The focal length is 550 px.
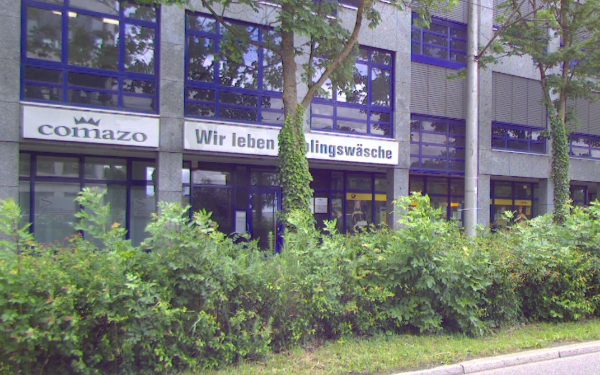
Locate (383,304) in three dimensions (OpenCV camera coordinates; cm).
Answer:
(99, 132, 640)

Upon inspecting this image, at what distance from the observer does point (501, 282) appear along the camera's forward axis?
22.7ft

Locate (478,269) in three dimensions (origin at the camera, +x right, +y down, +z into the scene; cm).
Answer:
(224, 99, 672)

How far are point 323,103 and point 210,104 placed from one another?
3563mm

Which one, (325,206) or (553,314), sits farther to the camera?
(325,206)

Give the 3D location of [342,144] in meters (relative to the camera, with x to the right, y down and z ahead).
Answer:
(1.34, -1.26, 17.02)

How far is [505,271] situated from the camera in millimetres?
6835

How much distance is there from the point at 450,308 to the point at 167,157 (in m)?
10.1

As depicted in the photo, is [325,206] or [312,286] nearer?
[312,286]

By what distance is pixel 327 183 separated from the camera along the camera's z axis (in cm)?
1996

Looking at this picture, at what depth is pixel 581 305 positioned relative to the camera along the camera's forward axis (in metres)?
7.41

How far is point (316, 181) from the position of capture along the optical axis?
1975cm

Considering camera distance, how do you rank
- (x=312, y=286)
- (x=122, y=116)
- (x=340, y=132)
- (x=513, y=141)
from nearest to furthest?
(x=312, y=286), (x=122, y=116), (x=340, y=132), (x=513, y=141)

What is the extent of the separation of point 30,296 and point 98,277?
0.53 meters

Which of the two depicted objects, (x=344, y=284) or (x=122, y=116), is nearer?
(x=344, y=284)

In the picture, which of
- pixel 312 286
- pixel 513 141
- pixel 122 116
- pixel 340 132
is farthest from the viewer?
pixel 513 141

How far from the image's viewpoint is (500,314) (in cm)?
723

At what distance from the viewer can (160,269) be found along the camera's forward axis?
5.29 meters

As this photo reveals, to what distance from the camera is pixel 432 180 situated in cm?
2790

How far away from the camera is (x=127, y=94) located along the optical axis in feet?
47.7

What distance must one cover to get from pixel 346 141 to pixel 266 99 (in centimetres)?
274

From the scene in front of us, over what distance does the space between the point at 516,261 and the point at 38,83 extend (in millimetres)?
11625

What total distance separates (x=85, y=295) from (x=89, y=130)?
33.1 feet
